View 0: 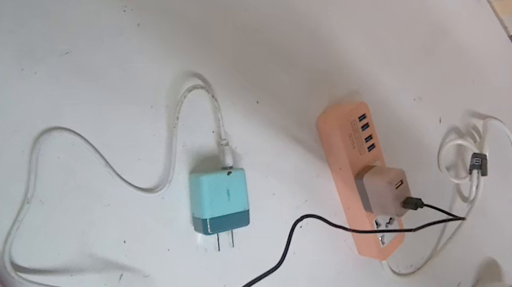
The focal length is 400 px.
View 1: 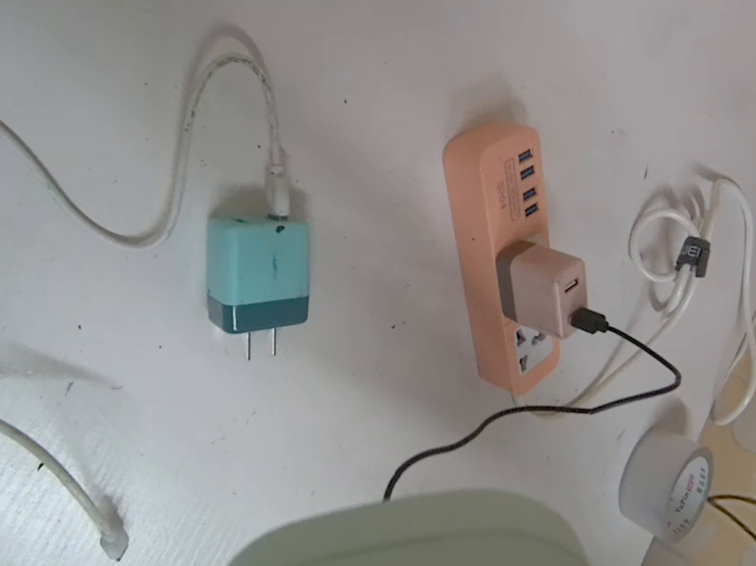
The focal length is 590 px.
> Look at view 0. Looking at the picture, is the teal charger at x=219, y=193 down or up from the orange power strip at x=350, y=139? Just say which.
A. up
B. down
B.
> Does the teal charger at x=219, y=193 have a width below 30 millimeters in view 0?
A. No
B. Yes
A.
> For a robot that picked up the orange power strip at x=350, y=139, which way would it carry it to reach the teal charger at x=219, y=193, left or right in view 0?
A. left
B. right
A.
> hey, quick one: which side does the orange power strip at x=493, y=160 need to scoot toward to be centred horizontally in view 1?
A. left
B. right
A.
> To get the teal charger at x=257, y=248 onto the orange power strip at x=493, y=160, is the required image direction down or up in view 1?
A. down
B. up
B.
